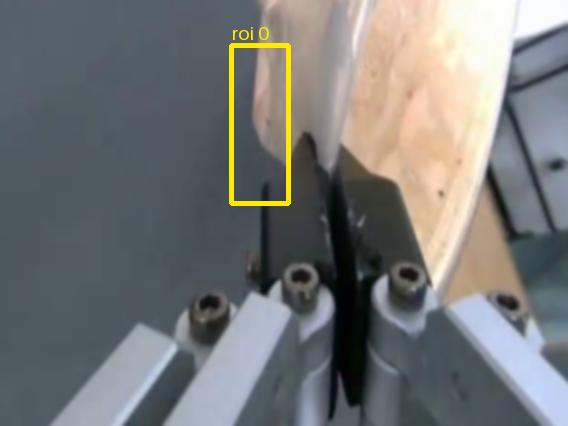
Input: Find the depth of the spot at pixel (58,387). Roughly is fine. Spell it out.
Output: one hundred ninety-four millimetres
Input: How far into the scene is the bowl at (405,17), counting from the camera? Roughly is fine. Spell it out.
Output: one hundred eighty-four millimetres
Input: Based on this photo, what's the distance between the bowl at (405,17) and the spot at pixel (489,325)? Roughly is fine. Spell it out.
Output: one hundred twenty-eight millimetres
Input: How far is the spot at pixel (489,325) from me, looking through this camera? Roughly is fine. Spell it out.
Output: eighty-two millimetres
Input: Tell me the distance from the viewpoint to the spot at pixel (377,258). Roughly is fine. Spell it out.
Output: one hundred eight millimetres
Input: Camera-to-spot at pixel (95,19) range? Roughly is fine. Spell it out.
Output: two hundred twenty-nine millimetres
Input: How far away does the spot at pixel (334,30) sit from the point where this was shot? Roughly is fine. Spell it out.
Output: one hundred thirty-seven millimetres
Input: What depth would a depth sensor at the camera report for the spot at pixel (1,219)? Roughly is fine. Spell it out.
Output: one hundred eighty-seven millimetres
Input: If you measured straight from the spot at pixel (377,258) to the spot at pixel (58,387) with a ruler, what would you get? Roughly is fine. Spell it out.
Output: one hundred fifty-one millimetres
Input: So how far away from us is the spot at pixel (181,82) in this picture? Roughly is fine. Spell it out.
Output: two hundred sixty-three millimetres
